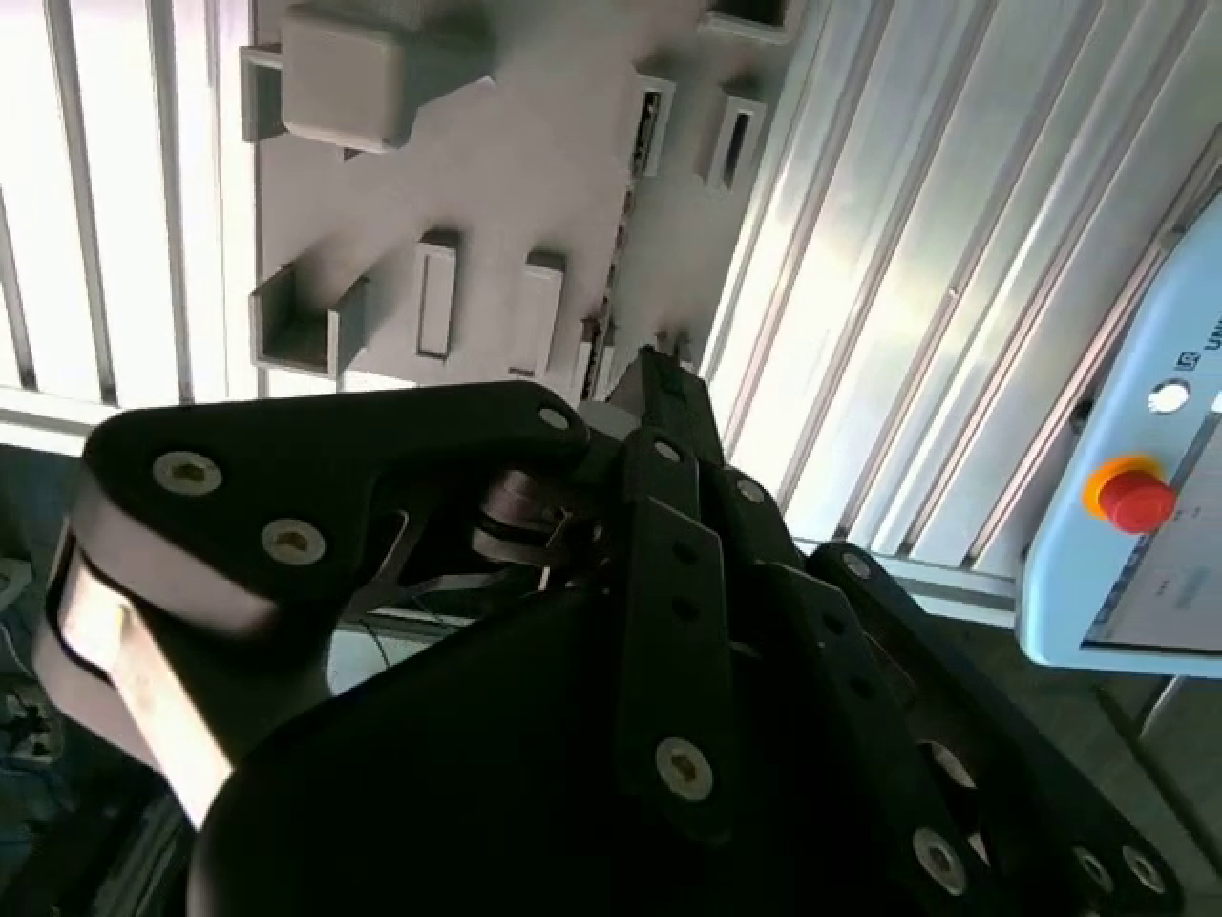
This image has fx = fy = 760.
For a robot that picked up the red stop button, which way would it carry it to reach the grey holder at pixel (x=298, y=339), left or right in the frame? Left
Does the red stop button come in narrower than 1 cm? Nope
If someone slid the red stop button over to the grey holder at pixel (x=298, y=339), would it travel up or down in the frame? Up
